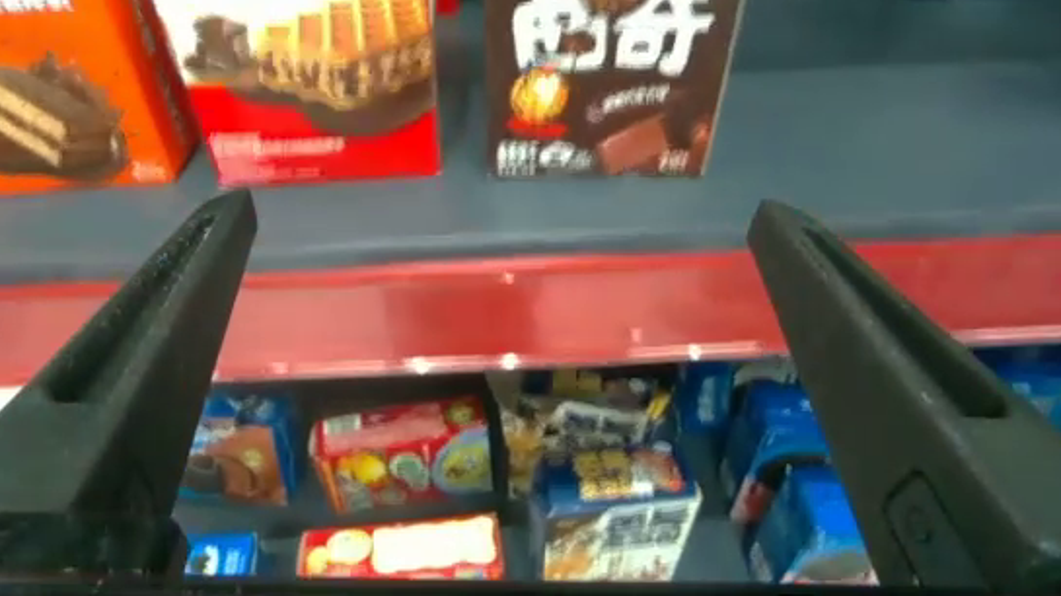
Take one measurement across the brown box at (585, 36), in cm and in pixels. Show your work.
True size ~ 8.8 cm
Edge pixels: (485, 36), (732, 36)
Apparent size = 732 - 485 = 247 px
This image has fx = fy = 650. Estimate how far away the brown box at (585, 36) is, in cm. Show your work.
Distance = focal length * true size / apparent size = 650 * 8.8 / 247 = 23.2 cm
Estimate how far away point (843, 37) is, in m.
0.373
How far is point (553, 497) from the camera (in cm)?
43.3
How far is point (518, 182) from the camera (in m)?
0.269
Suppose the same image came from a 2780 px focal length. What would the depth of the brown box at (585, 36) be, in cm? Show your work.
Distance = focal length * true size / apparent size = 2780 * 8.8 / 247 = 99.0 cm
